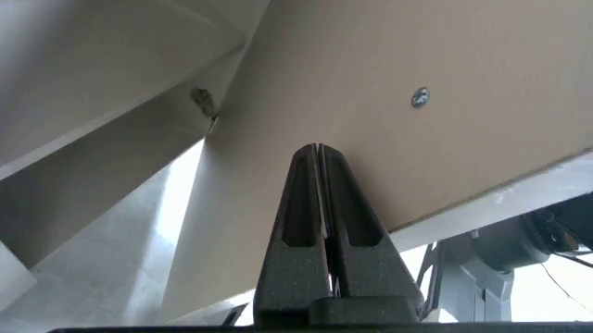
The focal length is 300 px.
The spot at pixel column 444, row 315 and the spot at pixel column 49, row 166: which is further from the camera?
1: the spot at pixel column 49, row 166
2: the spot at pixel column 444, row 315
1: the spot at pixel column 49, row 166
Say which is more distant from the camera: the spot at pixel column 131, row 305 or the spot at pixel column 148, row 82.
1: the spot at pixel column 131, row 305
2: the spot at pixel column 148, row 82
1: the spot at pixel column 131, row 305
Where along the depth axis is the spot at pixel column 15, row 313, counting from the camera?
1: 74.5 cm
2: 110.8 cm
3: 50.1 cm
4: 33.7 cm
3: 50.1 cm
